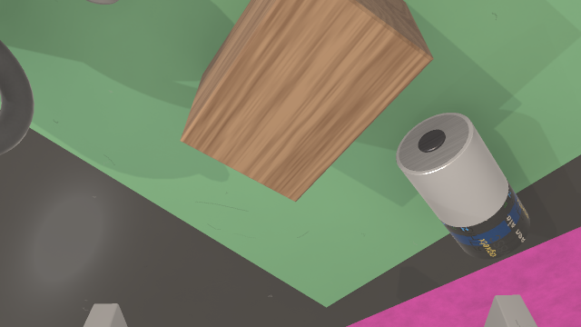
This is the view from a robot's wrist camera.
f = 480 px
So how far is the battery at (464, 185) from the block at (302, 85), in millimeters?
83 mm
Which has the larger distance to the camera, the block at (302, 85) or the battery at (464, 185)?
the battery
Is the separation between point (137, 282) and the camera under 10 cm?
no
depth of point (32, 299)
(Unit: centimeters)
28.8 cm
